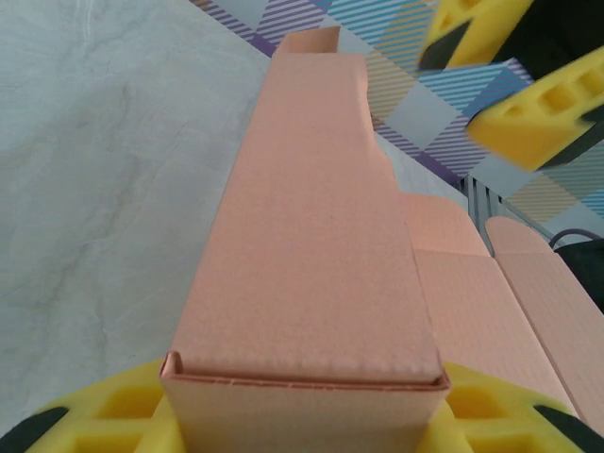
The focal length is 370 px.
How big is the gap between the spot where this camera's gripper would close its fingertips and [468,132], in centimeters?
12.1

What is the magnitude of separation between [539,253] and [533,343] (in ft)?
0.225

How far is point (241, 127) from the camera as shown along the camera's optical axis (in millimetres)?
428

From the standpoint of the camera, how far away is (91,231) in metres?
0.274

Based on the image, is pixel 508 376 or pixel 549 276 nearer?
pixel 508 376

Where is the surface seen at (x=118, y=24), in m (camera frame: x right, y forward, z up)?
(-0.209, 0.429, 0.239)

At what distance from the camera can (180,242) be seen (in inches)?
12.05

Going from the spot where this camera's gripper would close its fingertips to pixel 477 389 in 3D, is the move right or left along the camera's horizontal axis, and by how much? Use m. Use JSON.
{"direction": "right", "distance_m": 0.032}

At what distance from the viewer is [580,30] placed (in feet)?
0.568

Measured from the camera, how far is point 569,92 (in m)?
0.138

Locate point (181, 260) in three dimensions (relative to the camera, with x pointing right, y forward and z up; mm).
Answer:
(-92, 297, -27)

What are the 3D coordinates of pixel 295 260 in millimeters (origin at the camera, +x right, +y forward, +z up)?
(0, 65, -6)

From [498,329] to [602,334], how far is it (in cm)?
4.9

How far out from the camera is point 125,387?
0.067 meters

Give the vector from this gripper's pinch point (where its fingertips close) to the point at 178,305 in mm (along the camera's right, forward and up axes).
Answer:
(-88, 182, -22)

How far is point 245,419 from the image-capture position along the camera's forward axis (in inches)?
2.20

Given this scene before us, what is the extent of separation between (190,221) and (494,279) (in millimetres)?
237

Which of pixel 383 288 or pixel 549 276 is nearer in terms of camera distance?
pixel 383 288

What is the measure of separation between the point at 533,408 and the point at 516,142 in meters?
0.122

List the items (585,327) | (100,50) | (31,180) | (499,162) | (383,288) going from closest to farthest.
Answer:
(383,288) → (585,327) → (31,180) → (100,50) → (499,162)

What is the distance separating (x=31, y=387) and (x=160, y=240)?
128 mm

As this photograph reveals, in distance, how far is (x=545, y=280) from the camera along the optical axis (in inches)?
7.62

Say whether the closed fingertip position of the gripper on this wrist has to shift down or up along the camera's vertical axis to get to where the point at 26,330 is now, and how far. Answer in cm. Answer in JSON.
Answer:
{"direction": "down", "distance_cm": 2.7}

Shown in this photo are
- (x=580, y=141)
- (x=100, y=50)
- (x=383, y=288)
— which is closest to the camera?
(x=383, y=288)

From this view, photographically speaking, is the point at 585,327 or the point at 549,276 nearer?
the point at 585,327

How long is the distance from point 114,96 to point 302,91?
1.006ft

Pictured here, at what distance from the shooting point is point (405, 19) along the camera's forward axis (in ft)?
1.764
